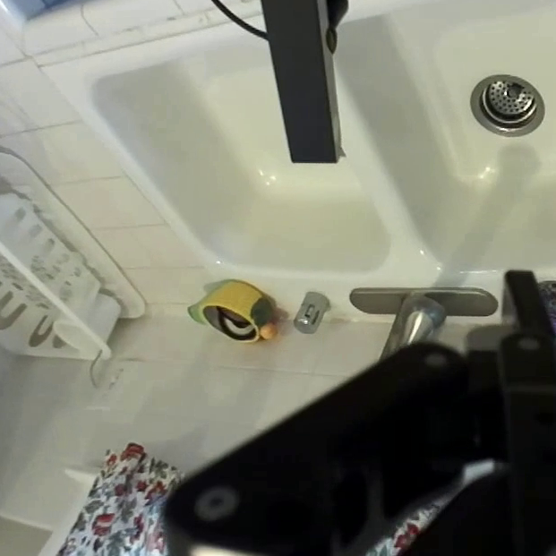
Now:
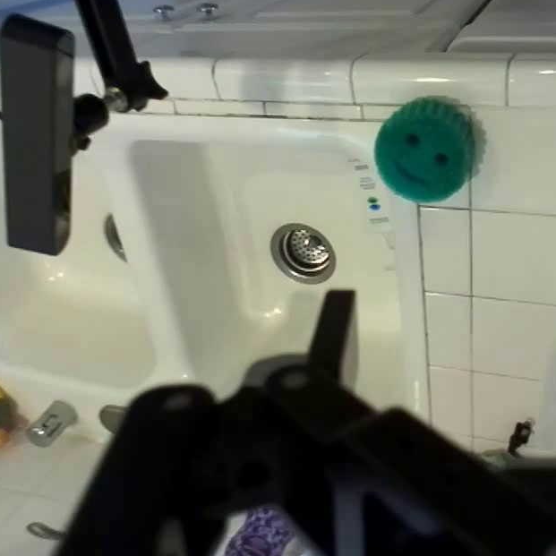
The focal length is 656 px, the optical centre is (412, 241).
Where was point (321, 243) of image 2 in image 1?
[523, 90]
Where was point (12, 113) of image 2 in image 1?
[274, 20]
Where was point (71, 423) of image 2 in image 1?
[326, 309]
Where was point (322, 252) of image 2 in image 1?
[524, 99]
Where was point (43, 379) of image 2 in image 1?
[292, 275]
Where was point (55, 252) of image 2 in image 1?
[334, 158]
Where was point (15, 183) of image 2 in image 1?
[289, 97]
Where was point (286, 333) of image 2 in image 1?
[503, 191]
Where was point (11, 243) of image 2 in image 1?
[293, 158]
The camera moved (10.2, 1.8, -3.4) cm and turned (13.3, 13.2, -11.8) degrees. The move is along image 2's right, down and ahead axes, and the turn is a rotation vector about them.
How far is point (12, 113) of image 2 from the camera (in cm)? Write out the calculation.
Same point in image 1: (274, 20)
Lens distortion: small
Corrected for the turn = (274, 20) rotated by (-13.3, -13.2, 11.8) degrees = (153, 131)
Disparity in x = 153 - 12 = 141 px
Pixels from centre = 153 - 412 = -259 px
Depth = (focal length * move right - pixels from centre * move ahead) / disparity = (656 * 10.2 - (-259) * (-3.4)) / 141 = (6691.2 - 880.6) / 141 = 5810.6 / 141 = 41.2 cm
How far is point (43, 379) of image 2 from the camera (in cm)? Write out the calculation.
Same point in image 1: (292, 275)
Lens distortion: small
Corrected for the turn = (292, 275) rotated by (-13.3, -13.2, 11.8) degrees = (96, 395)
Disparity in x = 96 - 43 = 53 px
Pixels from centre = 96 - 412 = -316 px
Depth = (focal length * move right - pixels from centre * move ahead) / disparity = (656 * 10.2 - (-316) * (-3.4)) / 53 = (6691.2 - 1074.4) / 53 = 5616.8 / 53 = 106.0 cm
